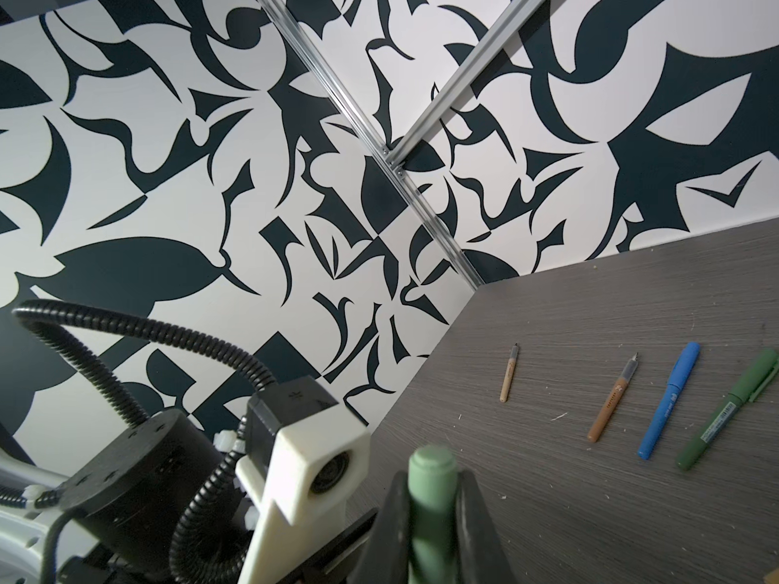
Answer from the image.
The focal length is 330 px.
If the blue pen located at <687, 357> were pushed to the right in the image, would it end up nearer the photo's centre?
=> no
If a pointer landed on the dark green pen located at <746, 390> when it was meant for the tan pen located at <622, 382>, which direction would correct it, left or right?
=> left
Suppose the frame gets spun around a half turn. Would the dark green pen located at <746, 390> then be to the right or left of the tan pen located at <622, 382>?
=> left
